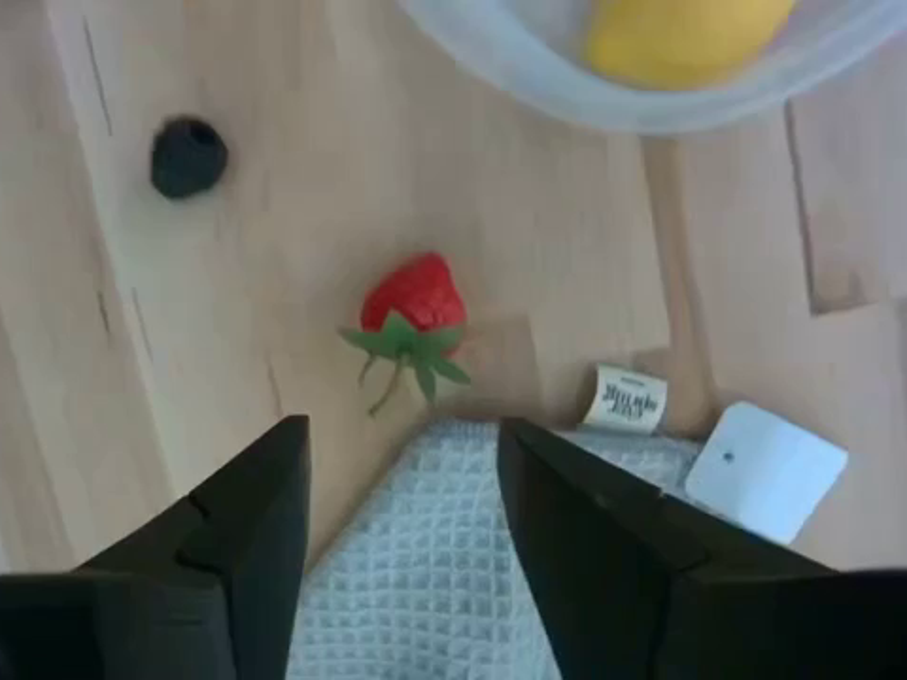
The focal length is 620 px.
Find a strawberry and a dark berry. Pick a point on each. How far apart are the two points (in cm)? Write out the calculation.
Strawberry: pixel (412, 310), depth ≈ 19.6 cm
Dark berry: pixel (189, 153), depth ≈ 19.1 cm
Difference in the image plane ≈ 8.5 cm
Depth difference = 19.6 − 19.1 = 0.5 cm
Total distance = √(difference in the image plane² + depth difference²) = √(8.5² + 0.5²) = 8.5 cm
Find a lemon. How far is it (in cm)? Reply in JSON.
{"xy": [664, 44], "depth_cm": 16.1}
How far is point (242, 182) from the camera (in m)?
0.208
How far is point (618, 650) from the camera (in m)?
0.070
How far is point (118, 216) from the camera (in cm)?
21.6
